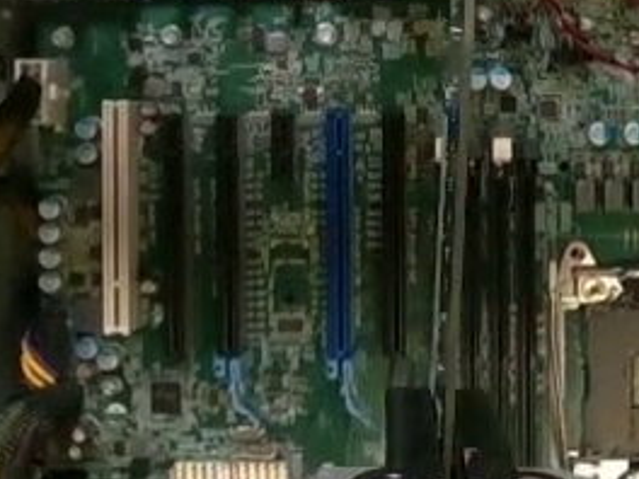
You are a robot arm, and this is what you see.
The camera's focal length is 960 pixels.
The distance from the camera to point x=175, y=233 is 35.8 centimeters.
The camera sees point x=485, y=151 at a depth of 34.3 centimeters.
The camera is separated from point x=49, y=233 by 36.0 centimeters.
The camera is separated from point x=366, y=163 by 35.6 centimeters.
Looking through the camera, point x=52, y=15 is about 36.2 centimeters away.
Seen from the camera, point x=151, y=231 lies at a depth of 36.6 centimeters.
